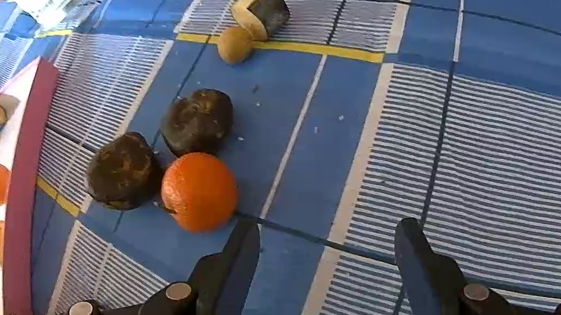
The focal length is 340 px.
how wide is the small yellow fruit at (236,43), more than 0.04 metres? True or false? False
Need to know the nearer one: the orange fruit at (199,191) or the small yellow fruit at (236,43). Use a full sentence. Between the orange fruit at (199,191) and the small yellow fruit at (236,43), the one closer to the camera is the orange fruit.
